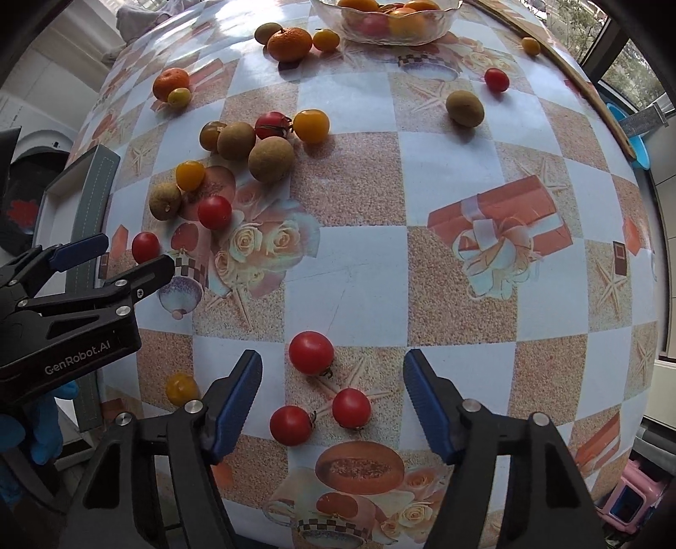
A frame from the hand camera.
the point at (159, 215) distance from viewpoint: 14.4 cm
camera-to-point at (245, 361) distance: 10.2 cm
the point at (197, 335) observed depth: 15.1 cm
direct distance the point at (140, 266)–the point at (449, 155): 19.1 cm
